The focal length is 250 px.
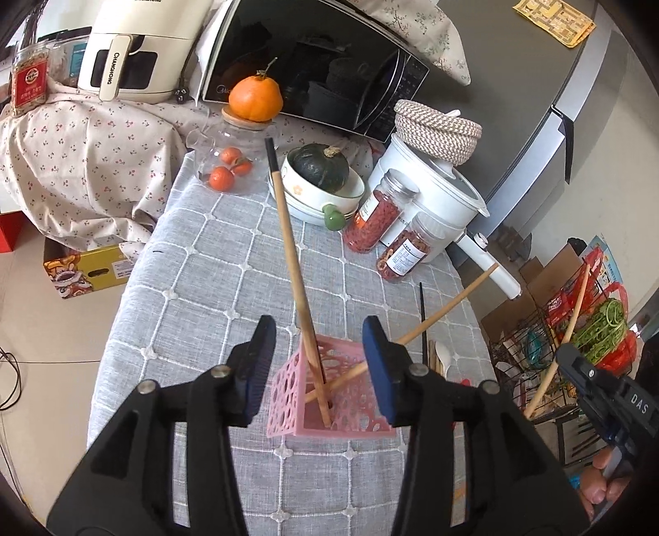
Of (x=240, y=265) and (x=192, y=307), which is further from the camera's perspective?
(x=240, y=265)

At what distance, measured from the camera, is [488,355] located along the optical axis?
15.73 inches

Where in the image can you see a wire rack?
(548, 359)

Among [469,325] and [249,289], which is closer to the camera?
[249,289]

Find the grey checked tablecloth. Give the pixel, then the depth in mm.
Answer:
(214, 264), 294 mm

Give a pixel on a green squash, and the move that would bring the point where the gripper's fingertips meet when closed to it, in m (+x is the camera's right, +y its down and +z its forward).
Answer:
(319,171), offset (0.003, -0.173, 0.253)

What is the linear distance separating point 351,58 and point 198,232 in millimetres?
422

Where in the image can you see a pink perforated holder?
(330, 396)

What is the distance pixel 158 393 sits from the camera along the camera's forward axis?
0.202 feet

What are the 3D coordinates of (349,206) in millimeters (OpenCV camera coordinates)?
(51, -85, 402)

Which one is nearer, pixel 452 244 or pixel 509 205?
pixel 509 205

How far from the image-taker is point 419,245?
366 millimetres

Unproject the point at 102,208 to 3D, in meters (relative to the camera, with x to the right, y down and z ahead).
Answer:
(-0.430, -0.102, 0.361)

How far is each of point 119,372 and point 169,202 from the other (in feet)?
0.93

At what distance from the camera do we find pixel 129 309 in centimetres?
21.0

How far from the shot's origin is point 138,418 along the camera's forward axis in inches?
1.93

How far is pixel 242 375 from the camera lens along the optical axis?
0.07m

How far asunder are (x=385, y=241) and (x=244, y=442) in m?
0.39

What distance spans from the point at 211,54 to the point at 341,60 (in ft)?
0.79

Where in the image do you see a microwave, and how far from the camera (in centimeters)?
[313, 70], 37.8 centimeters

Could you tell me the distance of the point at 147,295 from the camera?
0.742ft

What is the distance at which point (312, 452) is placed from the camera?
195 millimetres
